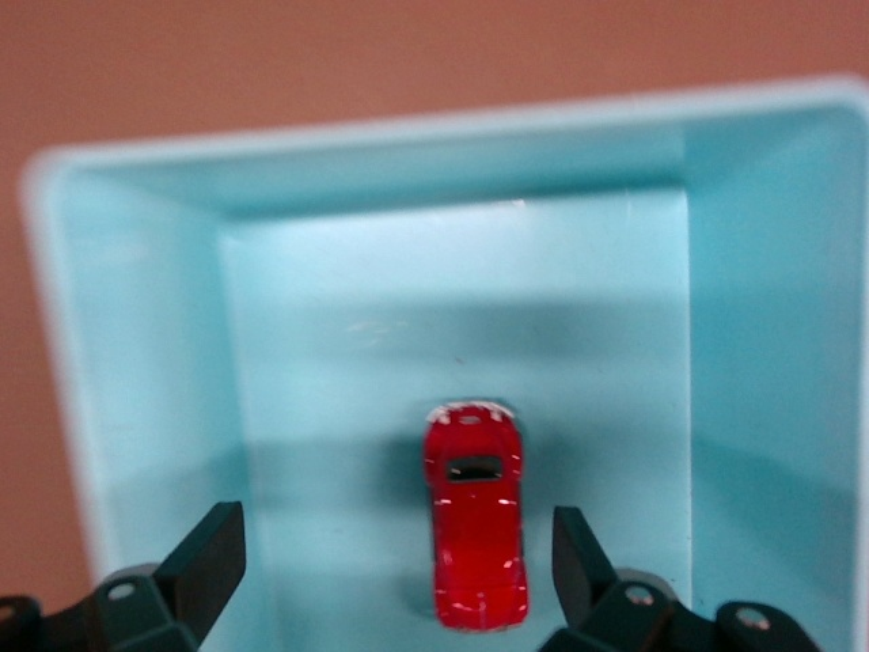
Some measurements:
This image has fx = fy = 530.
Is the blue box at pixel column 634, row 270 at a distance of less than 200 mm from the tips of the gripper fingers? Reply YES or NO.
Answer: YES
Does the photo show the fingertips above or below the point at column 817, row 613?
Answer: above
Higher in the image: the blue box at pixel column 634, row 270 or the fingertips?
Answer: the blue box at pixel column 634, row 270
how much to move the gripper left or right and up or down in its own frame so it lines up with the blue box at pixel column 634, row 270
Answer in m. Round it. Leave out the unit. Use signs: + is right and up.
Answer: [0.10, 0.08]
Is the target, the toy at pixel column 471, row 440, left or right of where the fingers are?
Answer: right
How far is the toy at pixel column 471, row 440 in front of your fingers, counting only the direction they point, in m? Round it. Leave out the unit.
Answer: 0.07
